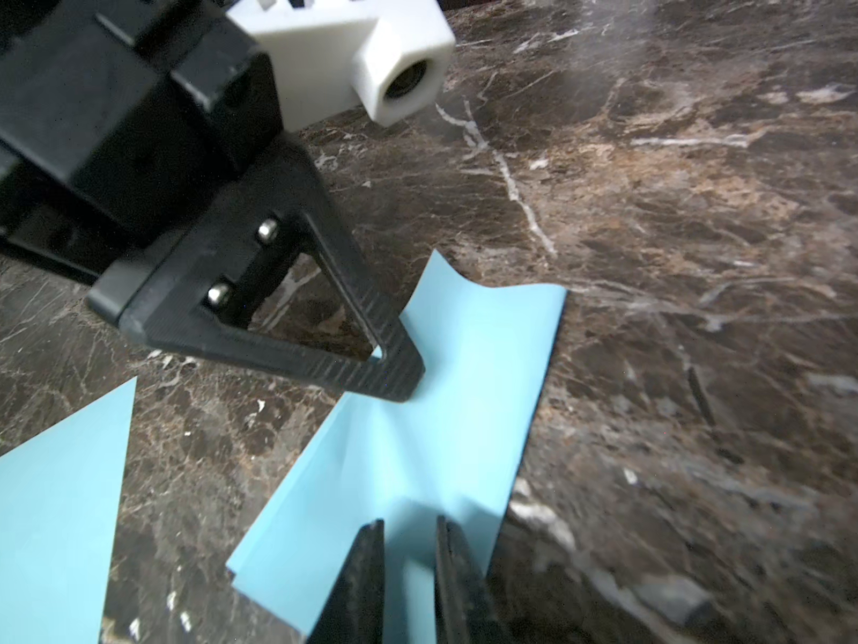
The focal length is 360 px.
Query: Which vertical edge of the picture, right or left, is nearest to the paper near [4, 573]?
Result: left
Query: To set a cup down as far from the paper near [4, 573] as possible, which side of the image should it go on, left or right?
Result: right
